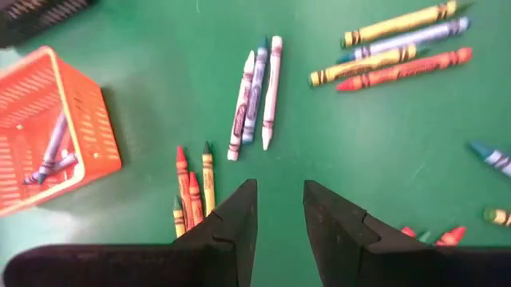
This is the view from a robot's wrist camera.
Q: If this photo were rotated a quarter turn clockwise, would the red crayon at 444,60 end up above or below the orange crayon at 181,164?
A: Below
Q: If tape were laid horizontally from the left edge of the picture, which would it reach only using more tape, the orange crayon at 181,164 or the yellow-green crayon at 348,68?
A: The yellow-green crayon
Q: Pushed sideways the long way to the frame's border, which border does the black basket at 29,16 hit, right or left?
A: Right
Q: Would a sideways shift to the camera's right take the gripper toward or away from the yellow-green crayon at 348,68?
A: Toward
